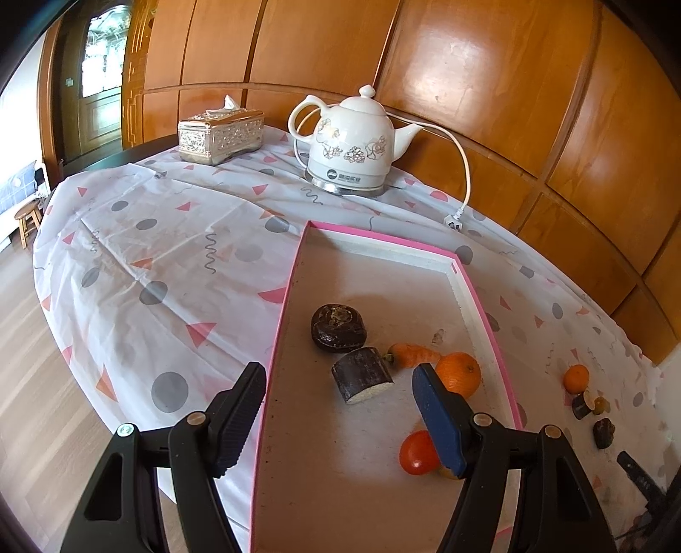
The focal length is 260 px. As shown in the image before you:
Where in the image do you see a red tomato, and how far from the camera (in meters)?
[417,453], 0.133 meters

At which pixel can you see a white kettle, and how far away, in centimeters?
(349, 142), 35.5 centimeters

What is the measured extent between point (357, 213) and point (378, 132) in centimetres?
15.2

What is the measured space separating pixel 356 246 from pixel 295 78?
51.1cm

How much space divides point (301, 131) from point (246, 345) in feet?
1.727

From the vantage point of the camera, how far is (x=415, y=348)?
19.3 centimetres

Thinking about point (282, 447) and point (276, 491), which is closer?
point (276, 491)

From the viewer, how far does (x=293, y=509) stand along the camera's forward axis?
113mm

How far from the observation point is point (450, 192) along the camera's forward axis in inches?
18.59

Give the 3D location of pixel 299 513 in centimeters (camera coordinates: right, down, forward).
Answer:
(-2.3, 12.7, 11.2)

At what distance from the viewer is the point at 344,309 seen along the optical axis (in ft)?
0.660

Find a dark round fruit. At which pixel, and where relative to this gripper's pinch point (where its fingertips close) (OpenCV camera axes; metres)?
(339, 329), offset (0.001, -0.011, 0.056)

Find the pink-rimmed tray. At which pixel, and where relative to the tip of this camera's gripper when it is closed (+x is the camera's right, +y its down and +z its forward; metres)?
[397, 297], offset (0.060, -0.033, 0.128)

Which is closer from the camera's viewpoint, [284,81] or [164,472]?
[164,472]

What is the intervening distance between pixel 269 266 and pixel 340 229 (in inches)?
3.47

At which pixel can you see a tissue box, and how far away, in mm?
(220, 135), 394 mm

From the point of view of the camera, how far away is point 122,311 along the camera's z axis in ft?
0.568

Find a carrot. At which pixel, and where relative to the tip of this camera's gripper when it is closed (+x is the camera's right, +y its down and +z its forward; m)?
(415,355), offset (0.059, 0.010, 0.060)

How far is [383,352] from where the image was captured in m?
0.208

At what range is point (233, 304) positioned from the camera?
0.691 ft

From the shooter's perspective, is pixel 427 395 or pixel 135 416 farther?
pixel 135 416

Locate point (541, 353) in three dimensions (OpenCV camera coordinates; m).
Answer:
(0.268, 0.076, 0.262)

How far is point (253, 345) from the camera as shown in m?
0.188
